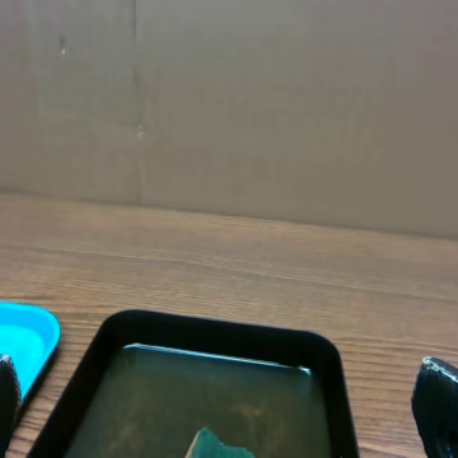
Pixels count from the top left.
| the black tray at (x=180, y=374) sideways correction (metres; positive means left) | 0.029 |
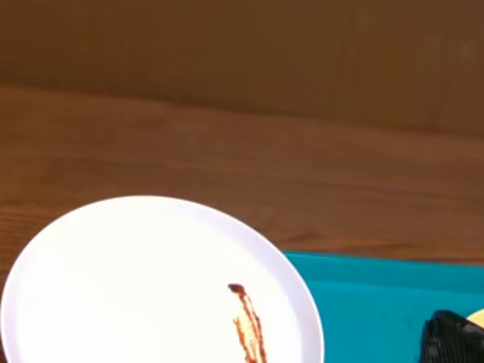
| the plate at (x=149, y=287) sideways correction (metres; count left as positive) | 0.033 |
